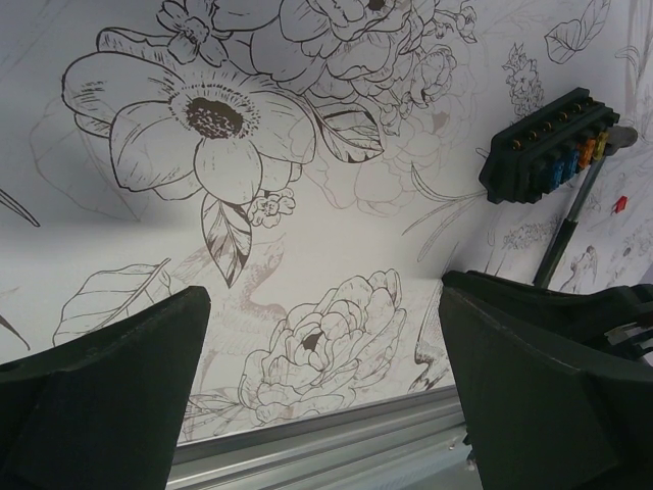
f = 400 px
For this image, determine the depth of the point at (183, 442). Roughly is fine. The depth is 0.24 m.
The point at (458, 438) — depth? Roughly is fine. About 0.52 m from the camera.
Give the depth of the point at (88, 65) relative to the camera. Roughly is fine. Its depth is about 0.13 m.
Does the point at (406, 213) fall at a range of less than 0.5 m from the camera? yes
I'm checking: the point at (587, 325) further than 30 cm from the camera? no
